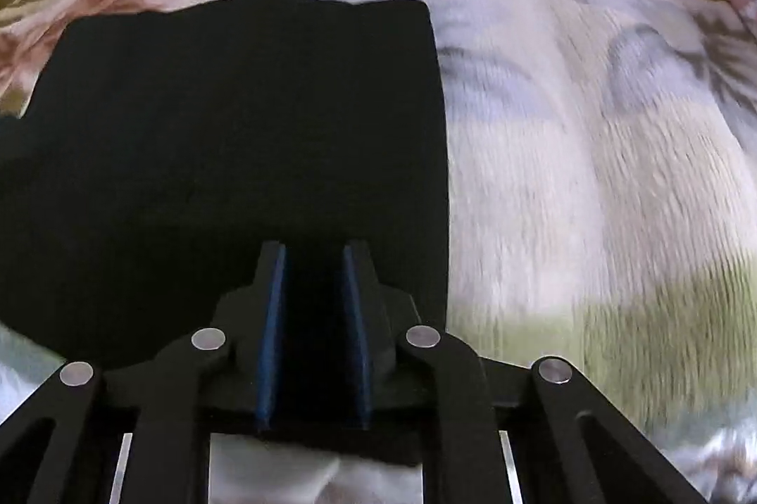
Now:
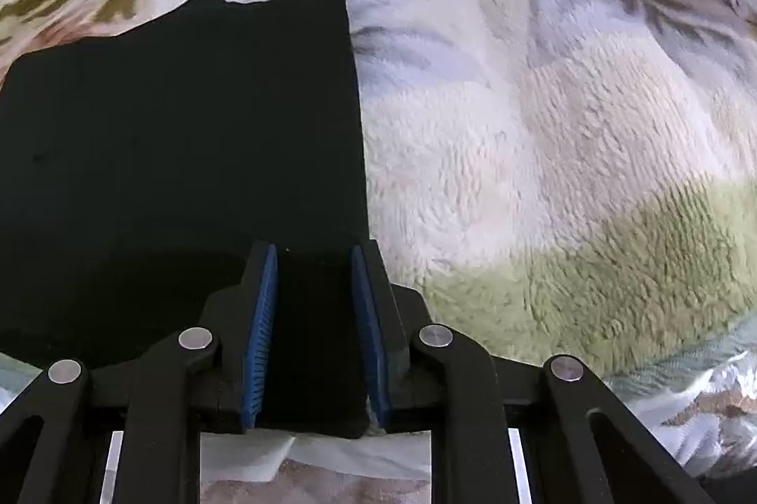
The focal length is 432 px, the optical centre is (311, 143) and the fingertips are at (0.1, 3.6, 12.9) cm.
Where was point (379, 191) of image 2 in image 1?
[459, 224]
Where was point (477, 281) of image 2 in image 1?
[541, 325]
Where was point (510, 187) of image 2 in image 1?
[579, 236]
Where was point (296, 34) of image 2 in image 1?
[381, 44]
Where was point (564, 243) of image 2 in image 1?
[618, 297]
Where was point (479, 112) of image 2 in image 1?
[555, 156]
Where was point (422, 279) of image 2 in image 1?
[495, 319]
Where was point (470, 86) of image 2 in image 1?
[548, 127]
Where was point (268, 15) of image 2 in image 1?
[354, 22]
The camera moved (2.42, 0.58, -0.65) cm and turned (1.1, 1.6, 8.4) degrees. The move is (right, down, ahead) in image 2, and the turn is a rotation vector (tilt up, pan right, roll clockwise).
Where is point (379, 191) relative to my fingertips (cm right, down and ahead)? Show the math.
Same point in image 1: (459, 224)
Lens distortion: too large to triangulate
Depth by eye ~ 13.8 cm
Right of the camera = (x - centre x) * depth / focal length = (379 - 311) * 13.8 / 432 = 2.2 cm
Down from the camera = (y - centre y) * depth / focal length = (191 - 143) * 13.8 / 432 = 1.5 cm
Offset = (right, down, depth) - fingertips = (2.2, 1.5, 13.8) - (0.1, 3.6, 12.9) = (2.1, -2.1, 0.9) cm
Between the fingers? maybe
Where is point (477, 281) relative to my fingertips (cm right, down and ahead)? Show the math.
Same point in image 1: (541, 325)
Lens distortion: too large to triangulate
Depth by eye ~ 11.4 cm
Right of the camera ~ 4.8 cm
Down from the camera ~ 4.0 cm
Offset = (right, down, depth) - fingertips = (4.8, 4.0, 11.4) - (0.1, 3.6, 12.9) = (4.7, 0.4, -1.5) cm
Between the fingers? maybe
